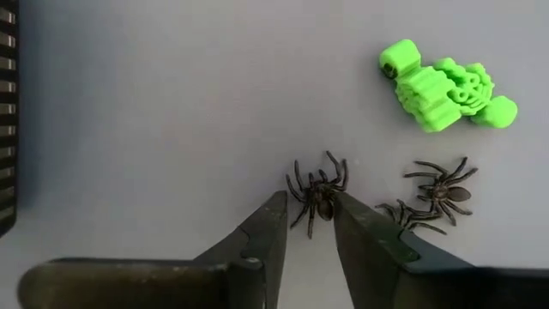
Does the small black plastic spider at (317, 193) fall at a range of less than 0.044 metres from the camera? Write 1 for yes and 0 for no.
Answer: 0
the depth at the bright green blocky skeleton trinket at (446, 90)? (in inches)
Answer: 3.7 inches.
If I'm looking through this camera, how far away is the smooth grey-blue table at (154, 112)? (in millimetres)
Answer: 98 millimetres.
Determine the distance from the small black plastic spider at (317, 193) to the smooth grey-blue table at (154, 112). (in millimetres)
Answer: 67 millimetres.
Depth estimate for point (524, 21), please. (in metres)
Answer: 0.106 metres.
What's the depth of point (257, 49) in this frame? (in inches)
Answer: 3.9 inches.
